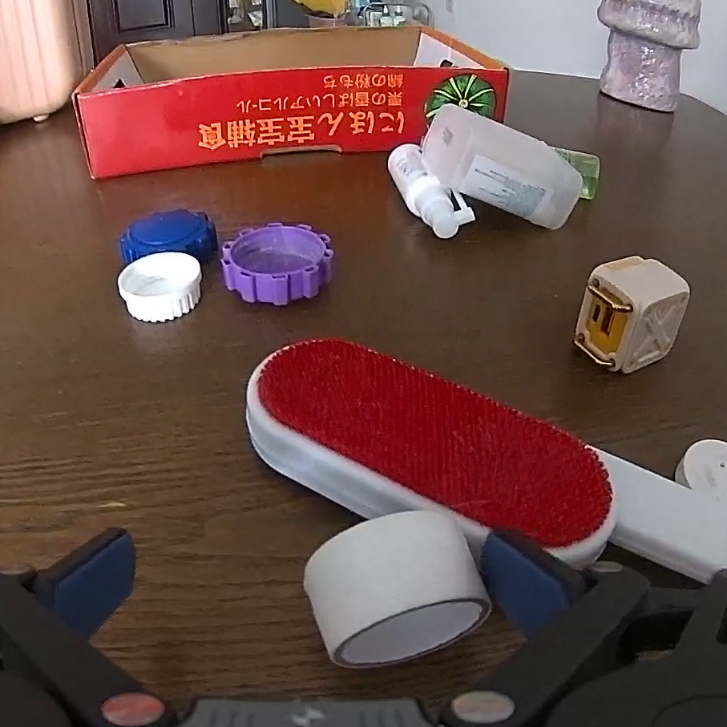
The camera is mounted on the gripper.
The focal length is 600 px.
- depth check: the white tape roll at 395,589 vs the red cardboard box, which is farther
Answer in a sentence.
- Comparing the red cardboard box and the white tape roll at 395,589, the more distant object is the red cardboard box.
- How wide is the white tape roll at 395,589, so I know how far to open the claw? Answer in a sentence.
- The width of the white tape roll at 395,589 is 1.7 in.
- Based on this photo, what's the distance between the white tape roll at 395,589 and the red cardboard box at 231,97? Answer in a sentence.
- Measured in 3D, the distance from the white tape roll at 395,589 to the red cardboard box at 231,97 is 14.6 in.
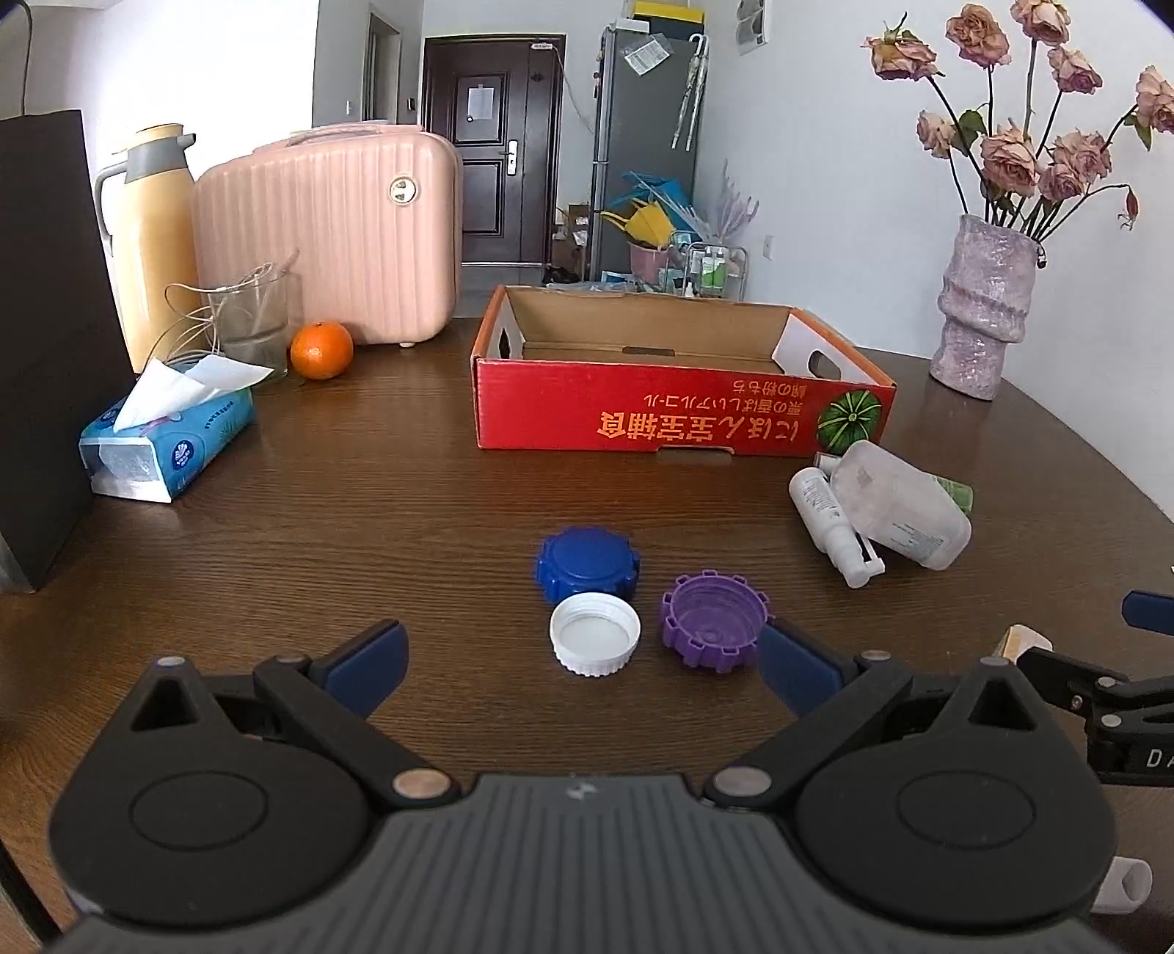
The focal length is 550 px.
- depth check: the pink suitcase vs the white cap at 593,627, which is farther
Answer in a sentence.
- Comparing the white cap at 593,627 and the pink suitcase, the more distant object is the pink suitcase.
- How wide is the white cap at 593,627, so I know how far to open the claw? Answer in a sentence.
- The width of the white cap at 593,627 is 1.6 in.
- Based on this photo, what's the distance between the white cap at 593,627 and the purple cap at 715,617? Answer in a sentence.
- Measured in 3D, the distance from the white cap at 593,627 to the purple cap at 715,617 is 2.3 in.
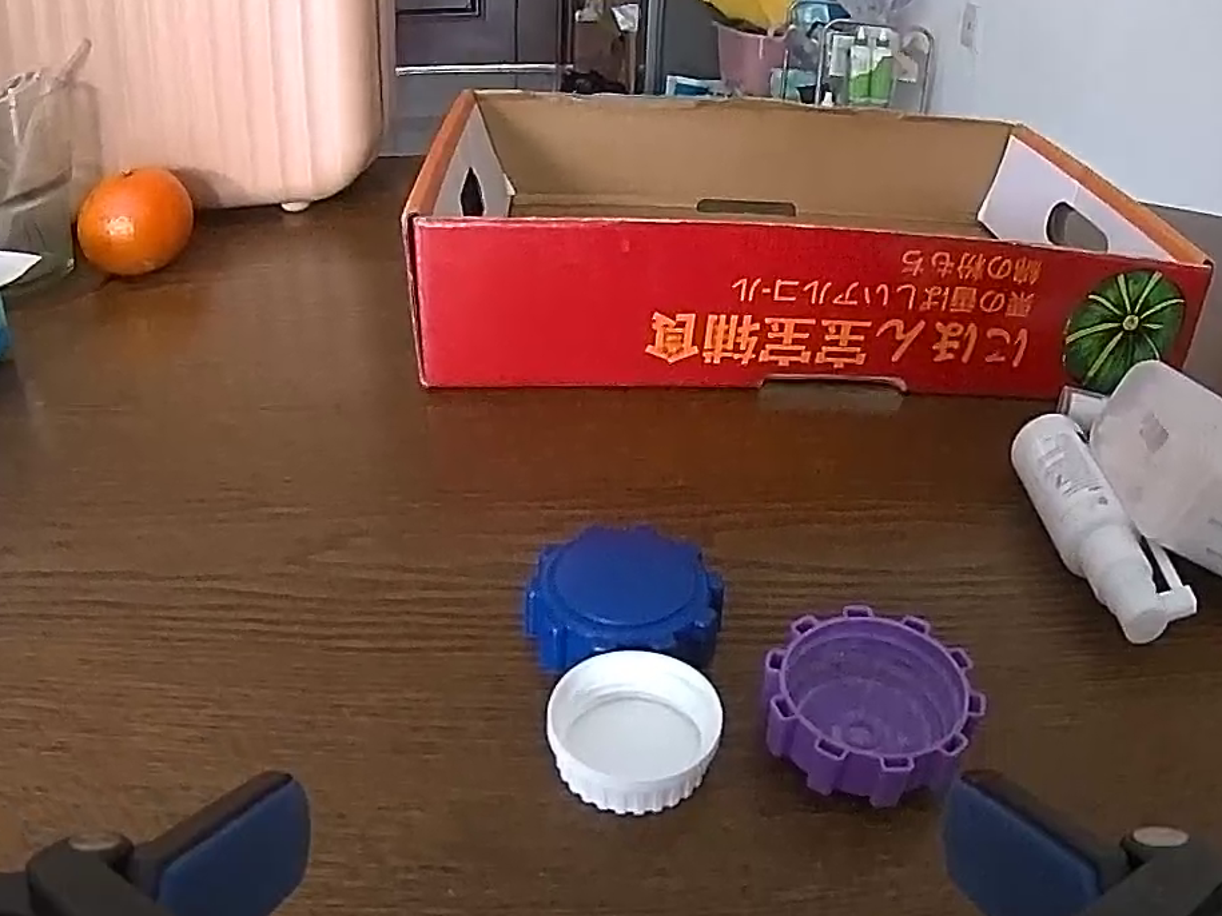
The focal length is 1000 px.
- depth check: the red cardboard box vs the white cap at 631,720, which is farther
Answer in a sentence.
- Comparing the white cap at 631,720 and the red cardboard box, the more distant object is the red cardboard box.
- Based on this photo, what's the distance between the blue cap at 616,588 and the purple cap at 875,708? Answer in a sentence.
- Measured in 3D, the distance from the blue cap at 616,588 to the purple cap at 875,708 is 3.0 in.
